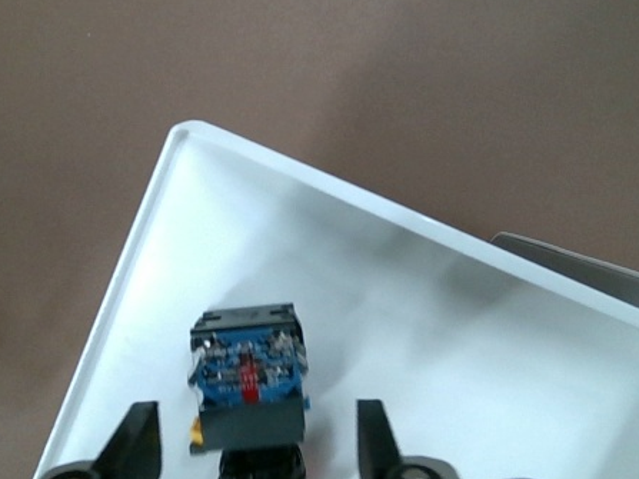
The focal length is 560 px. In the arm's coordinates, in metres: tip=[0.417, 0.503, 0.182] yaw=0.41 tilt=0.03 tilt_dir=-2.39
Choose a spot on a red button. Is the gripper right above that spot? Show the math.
Red button: at (250, 396)
Spot straight below the gripper: (259, 413)
Error right in the image ≈ -0.002 m
Error up in the image ≈ 0.004 m
Image right, in the arm's axes = (cos(yaw), sin(yaw)) = (cos(0.41), sin(0.41)) = (0.917, 0.399)
Image up, in the arm's axes = (-sin(yaw), cos(yaw)) = (-0.399, 0.917)
Move = error right × image right + error up × image up = -0.002 × (0.917, 0.399) + 0.004 × (-0.399, 0.917) = (-0.003, 0.003) m
New position = tip + move = (0.417, 0.503) + (-0.003, 0.003) = (0.414, 0.506) m
Distance to move = √((-0.003)² + 0.003²) = 0.004 m
Lined up (within 0.02 m)? 0.004 < 0.02, so yes
